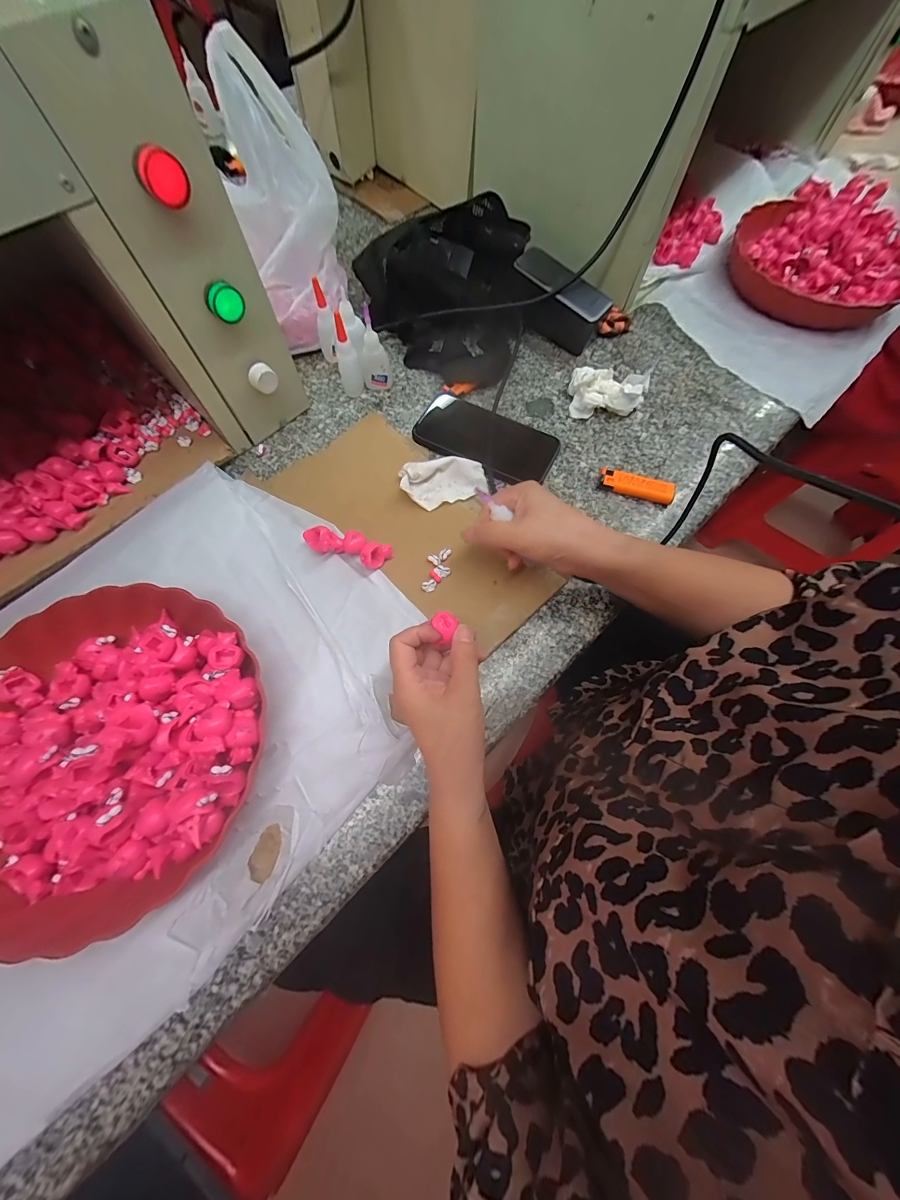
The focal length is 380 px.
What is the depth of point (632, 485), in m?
0.418
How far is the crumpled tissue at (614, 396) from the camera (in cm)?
46.6
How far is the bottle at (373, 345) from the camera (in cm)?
45.0
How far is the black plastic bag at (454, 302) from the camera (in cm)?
49.6
